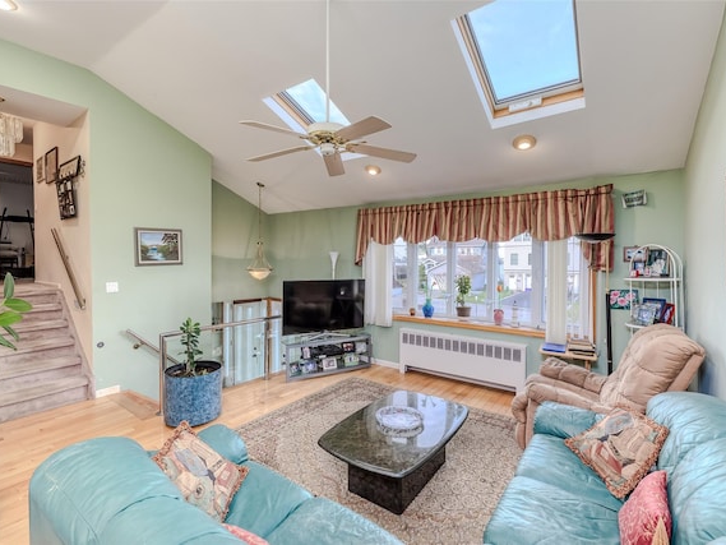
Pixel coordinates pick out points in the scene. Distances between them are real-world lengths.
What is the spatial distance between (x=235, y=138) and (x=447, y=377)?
394 cm

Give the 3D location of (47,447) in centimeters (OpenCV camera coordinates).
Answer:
(-249, 138, 279)

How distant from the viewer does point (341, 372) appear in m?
4.90

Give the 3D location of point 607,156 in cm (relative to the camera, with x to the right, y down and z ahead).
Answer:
(227, -108, 330)

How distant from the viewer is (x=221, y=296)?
6.05 m

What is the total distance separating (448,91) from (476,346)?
285 cm

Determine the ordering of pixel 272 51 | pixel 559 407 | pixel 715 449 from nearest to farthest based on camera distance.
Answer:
pixel 715 449
pixel 559 407
pixel 272 51

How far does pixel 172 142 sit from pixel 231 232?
6.56ft

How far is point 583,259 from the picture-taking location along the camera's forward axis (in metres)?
3.74

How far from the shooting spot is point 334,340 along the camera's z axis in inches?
197

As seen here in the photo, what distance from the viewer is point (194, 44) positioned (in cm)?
291

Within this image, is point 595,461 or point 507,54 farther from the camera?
point 507,54

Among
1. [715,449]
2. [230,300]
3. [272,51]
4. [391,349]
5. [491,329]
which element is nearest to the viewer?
[715,449]

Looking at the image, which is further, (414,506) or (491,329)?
(491,329)

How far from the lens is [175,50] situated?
9.95 feet

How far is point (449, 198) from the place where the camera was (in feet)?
15.1

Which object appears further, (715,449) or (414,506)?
(414,506)

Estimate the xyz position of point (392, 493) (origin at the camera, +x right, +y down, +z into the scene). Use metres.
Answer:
(0.18, 1.34, 2.16)

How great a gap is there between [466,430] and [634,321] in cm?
187

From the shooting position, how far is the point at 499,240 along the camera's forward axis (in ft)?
13.6

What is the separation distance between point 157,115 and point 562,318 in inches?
201

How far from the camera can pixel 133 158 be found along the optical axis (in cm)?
399

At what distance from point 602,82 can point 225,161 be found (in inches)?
165
